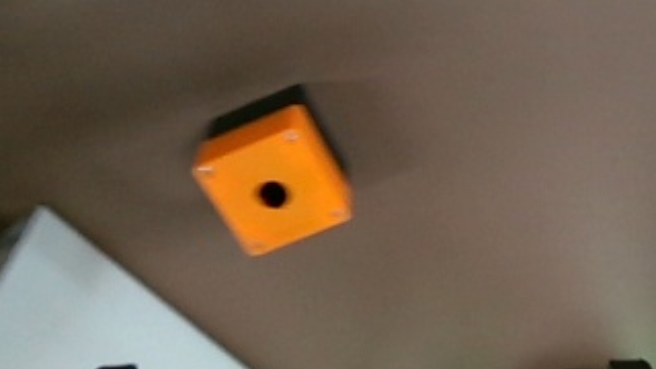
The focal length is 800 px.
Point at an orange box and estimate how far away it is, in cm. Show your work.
Pixel: (269, 173)
Edge pixels: (238, 111), (302, 239)
Span in pixels = √((302 - 238)² + (239 - 111)²) = 143 px
True span ≈ 9.7 cm
Distance = focal length × true span / span in pixels = 800 × 9.7 / 143 = 54.3 cm
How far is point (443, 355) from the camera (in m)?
0.672
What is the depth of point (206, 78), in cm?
53.7
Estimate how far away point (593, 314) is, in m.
0.663
